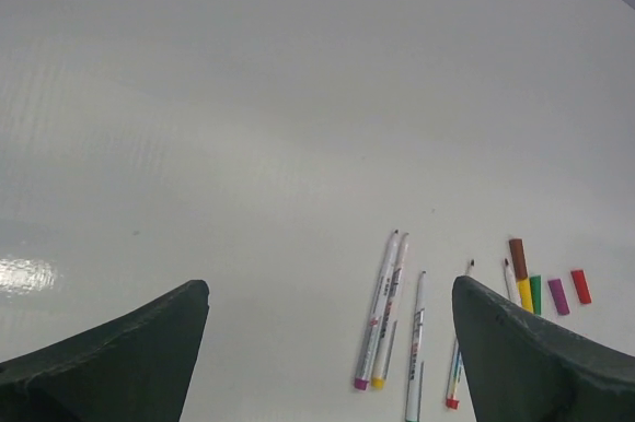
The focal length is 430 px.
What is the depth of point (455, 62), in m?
0.440
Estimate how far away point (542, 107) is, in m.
0.505
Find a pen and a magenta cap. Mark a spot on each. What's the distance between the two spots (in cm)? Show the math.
Pen: at (365, 364), depth: about 33.1 cm
Magenta cap: at (555, 284), depth: about 45.9 cm
Difference across the image: about 21.4 cm
Depth difference = 45.9 - 33.1 = 12.8 cm
Distance = sqrt(difference across the image^2 + depth difference^2) = sqrt(21.4^2 + 12.8^2) = 24.9 cm
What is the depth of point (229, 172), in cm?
30.3
